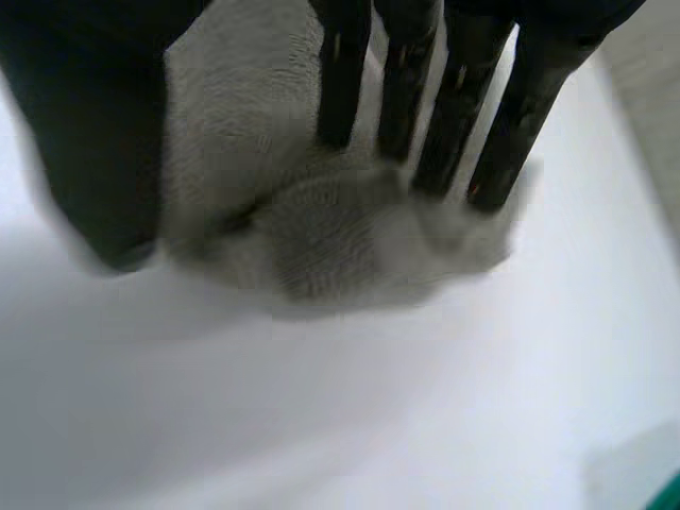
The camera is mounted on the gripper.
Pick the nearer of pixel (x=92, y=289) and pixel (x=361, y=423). pixel (x=92, y=289)
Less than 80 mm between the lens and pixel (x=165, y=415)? No.
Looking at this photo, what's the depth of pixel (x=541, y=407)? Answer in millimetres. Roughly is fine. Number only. 295
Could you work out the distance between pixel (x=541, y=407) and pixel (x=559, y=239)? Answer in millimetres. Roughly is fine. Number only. 159
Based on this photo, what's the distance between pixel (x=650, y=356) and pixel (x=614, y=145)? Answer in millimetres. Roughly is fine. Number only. 275
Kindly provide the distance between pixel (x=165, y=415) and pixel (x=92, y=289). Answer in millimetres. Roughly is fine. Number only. 58
